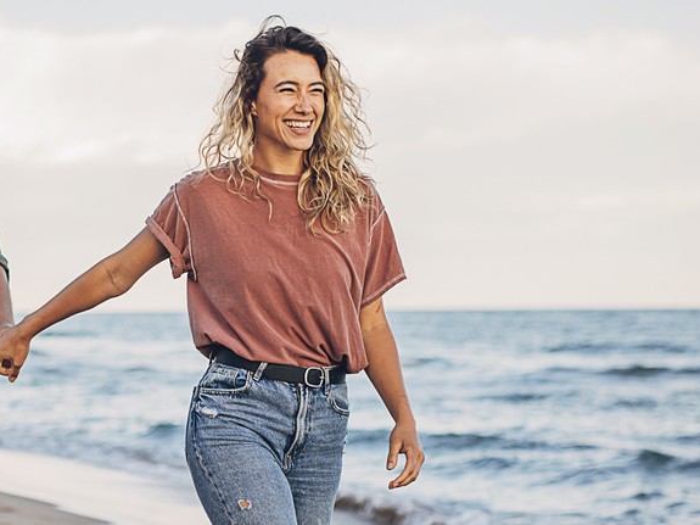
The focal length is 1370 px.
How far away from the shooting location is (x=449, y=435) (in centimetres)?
1533

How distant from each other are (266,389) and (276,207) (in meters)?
0.45

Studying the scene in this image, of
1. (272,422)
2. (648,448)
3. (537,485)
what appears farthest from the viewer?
(648,448)

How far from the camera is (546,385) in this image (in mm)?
23859

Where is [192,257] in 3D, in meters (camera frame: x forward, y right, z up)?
(3.22, -0.37, 0.01)

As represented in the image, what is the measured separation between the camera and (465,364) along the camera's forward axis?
30.7m

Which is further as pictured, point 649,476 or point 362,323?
point 649,476

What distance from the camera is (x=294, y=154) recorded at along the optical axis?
3.30 meters

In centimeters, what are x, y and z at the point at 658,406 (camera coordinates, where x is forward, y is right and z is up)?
(2042, 451, -211)

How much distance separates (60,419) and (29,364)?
13.7 metres

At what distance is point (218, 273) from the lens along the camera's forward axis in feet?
10.4

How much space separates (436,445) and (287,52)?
11.5m

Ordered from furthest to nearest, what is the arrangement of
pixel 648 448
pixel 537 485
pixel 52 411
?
1. pixel 52 411
2. pixel 648 448
3. pixel 537 485

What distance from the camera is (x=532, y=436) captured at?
15.6 metres

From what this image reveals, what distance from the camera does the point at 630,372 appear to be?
1058 inches

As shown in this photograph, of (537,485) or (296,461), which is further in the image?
(537,485)

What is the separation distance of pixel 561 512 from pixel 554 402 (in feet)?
33.7

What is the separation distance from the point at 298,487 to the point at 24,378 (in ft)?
74.6

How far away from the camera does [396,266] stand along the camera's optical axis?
344cm

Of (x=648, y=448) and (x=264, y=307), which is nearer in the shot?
(x=264, y=307)

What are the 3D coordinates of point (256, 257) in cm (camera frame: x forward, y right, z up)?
(315, -22, 1)

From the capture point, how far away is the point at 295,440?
10.2 feet

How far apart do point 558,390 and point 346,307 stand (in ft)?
65.4
